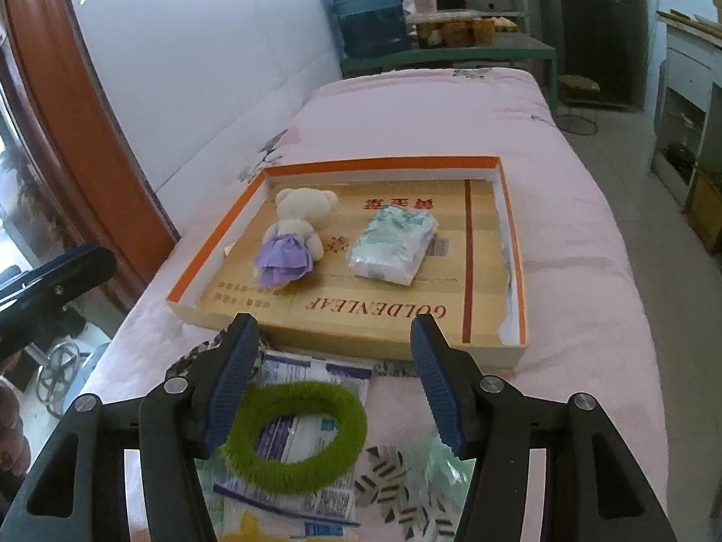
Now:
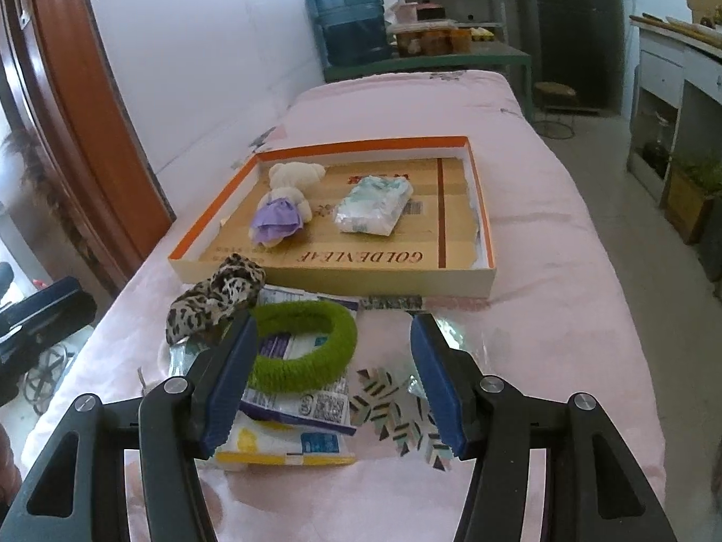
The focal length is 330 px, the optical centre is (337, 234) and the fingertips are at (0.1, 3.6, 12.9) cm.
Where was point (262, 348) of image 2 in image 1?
[264, 433]
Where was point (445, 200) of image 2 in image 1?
[473, 238]
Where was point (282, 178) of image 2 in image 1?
[291, 208]
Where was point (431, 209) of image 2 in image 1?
[457, 250]
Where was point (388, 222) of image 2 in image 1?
[409, 269]
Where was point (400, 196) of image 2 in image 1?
[423, 235]
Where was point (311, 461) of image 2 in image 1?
out of view
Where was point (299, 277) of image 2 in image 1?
[307, 337]
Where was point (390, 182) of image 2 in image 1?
[412, 215]
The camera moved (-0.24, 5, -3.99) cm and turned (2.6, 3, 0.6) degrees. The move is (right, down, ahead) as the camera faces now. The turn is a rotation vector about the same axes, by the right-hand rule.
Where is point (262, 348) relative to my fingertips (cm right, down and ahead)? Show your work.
In image 1: (264, 433)
Lens distortion: too large to triangulate
Depth by eye ≈ 18.9 cm
Right of the camera ≈ -4.5 cm
Down from the camera ≈ 6.9 cm
Offset = (right, down, depth) − fingertips = (-4.5, 6.9, 18.9) − (0.1, 3.6, 12.9) = (-4.6, 3.3, 6.0) cm
Is that point where the fingertips would close? no
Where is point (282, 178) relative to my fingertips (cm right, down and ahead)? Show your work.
In image 1: (291, 208)
Lens distortion: small
Without the rotation = (291, 208) rotated by (-2.6, -3, -0.6) degrees = (273, 223)
Parallax in y = 223 − 178 = 45 px
Pixels from centre = 223 − 234 = -11 px
Depth = (focal length × move down − pixels from centre × move ahead) ÷ parallax = (330 × 5 − (-11) × (-3.99)) ÷ 45 = (1650 − 43.89) ÷ 45 = 1606.11 ÷ 45 = 35.7 cm
Right of the camera = (x − centre x) × depth ÷ focal length = (282 − 337) × 35.7 ÷ 330 = -6.0 cm
Down from the camera = (y − centre y) × depth ÷ focal length = (178 − 234) × 35.7 ÷ 330 = -6.1 cm
Offset = (right, down, depth) − fingertips = (-6.0, -6.1, 35.7) − (0.1, 3.6, 12.9) = (-6.1, -9.7, 22.8) cm
Is that point where the fingertips would close? no
